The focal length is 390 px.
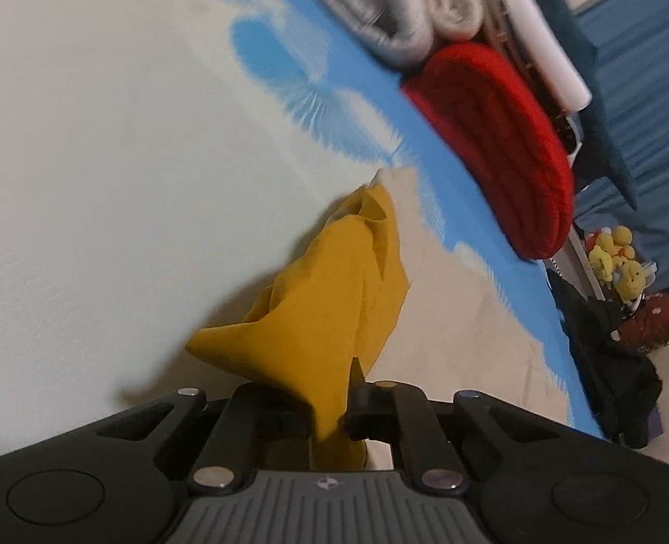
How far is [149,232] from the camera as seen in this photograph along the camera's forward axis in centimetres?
21.8

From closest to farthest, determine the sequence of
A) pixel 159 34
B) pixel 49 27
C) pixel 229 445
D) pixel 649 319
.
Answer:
pixel 229 445, pixel 49 27, pixel 159 34, pixel 649 319

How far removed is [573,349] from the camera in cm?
102.8

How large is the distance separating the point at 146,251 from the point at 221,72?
0.236m

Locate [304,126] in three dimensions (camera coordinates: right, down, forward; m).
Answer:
(-0.033, -0.164, 0.419)

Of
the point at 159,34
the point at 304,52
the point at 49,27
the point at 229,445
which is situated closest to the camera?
the point at 229,445

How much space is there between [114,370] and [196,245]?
0.335 ft

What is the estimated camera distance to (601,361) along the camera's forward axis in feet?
3.371

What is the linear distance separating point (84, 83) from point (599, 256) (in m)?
1.691

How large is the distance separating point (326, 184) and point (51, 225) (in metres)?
0.276

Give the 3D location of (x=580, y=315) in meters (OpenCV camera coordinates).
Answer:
(0.832, 0.146, 1.127)

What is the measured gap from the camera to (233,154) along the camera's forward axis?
30.9 centimetres

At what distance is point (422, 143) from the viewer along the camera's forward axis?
741mm

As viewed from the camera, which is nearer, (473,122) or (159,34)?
(159,34)

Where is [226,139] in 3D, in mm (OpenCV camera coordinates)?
(-92, -113, 310)

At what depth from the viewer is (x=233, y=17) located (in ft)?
1.391

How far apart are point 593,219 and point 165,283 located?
2.240 meters

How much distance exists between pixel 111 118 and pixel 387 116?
0.532 meters

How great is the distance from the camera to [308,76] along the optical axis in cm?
49.7

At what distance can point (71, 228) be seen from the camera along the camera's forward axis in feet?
0.590

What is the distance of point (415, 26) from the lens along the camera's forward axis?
0.721m

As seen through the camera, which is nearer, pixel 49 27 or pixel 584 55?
pixel 49 27

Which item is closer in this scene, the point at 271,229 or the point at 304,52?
the point at 271,229
